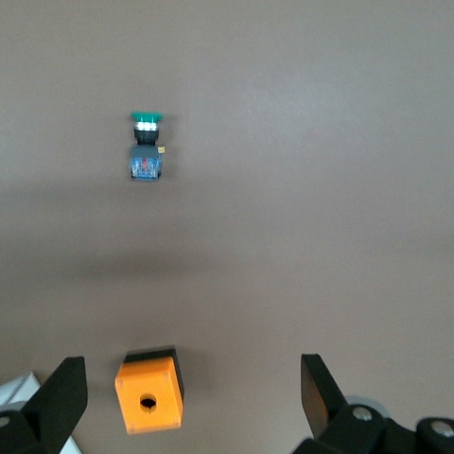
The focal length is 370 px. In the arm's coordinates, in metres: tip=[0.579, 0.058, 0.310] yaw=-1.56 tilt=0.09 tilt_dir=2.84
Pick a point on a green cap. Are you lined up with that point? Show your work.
Green cap: at (149, 117)
Where the gripper would land: (214, 224)
Gap right in the picture ≈ -0.073 m
Gap up in the picture ≈ 0.133 m
Picture right, in the arm's axes = (cos(yaw), sin(yaw)) = (cos(-1.56), sin(-1.56)) = (0.011, -1.000)
Picture up, in the arm's axes = (-sin(yaw), cos(yaw)) = (1.000, 0.011)
Move = gap right * picture right + gap up * picture up = -0.073 * (0.011, -1.000) + 0.133 * (1.000, 0.011) = (0.132, 0.074) m
Goal = tip + move = (0.579, 0.058) + (0.132, 0.074) = (0.711, 0.132) m
Length of the move = sqrt(0.132^2 + 0.074^2) = 0.151 m
Lined up (within 0.02 m)? 0.151 >= 0.02, so no
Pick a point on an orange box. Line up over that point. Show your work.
Orange box: at (147, 383)
Where the gripper would land: (214, 224)
Gap right in the picture ≈ -0.085 m
Gap up in the picture ≈ -0.195 m
Picture right, in the arm's axes = (cos(yaw), sin(yaw)) = (cos(-1.56), sin(-1.56)) = (0.011, -1.000)
Picture up, in the arm's axes = (-sin(yaw), cos(yaw)) = (1.000, 0.011)
Move = gap right * picture right + gap up * picture up = -0.085 * (0.011, -1.000) + (-0.195) * (1.000, 0.011) = (-0.196, 0.083) m
Goal = tip + move = (0.579, 0.058) + (-0.196, 0.083) = (0.383, 0.141) m
Length of the move = sqrt((-0.196)^2 + 0.083^2) = 0.213 m
Lined up already (within 0.02 m)? 0.213 >= 0.02, so no
